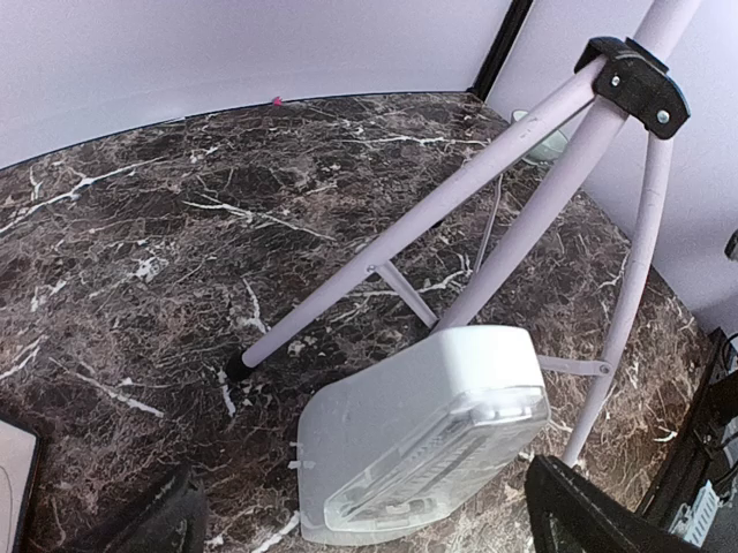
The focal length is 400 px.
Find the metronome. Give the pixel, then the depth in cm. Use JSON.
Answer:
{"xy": [415, 426], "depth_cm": 13.0}

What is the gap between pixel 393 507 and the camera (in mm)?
180

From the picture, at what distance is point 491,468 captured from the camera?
5.92 inches

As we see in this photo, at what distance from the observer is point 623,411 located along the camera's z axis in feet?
1.192

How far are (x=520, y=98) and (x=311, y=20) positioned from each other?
510mm

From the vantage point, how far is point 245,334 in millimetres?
322

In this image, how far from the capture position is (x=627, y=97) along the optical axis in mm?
134

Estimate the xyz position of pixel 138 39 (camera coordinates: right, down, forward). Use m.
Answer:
(-0.276, -0.299, 0.381)

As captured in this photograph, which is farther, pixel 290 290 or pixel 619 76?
pixel 290 290

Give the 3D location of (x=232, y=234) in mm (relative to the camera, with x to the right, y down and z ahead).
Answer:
(-127, -44, 382)

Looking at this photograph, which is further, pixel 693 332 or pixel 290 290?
pixel 693 332

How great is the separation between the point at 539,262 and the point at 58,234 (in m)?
0.565

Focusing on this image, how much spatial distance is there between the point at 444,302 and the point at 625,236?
0.452 meters

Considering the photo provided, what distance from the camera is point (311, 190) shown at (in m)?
0.449

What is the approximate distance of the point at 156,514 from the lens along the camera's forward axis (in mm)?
66

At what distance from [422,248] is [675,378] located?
408mm

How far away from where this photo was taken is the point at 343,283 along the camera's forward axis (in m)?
0.221

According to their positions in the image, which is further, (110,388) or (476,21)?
(476,21)
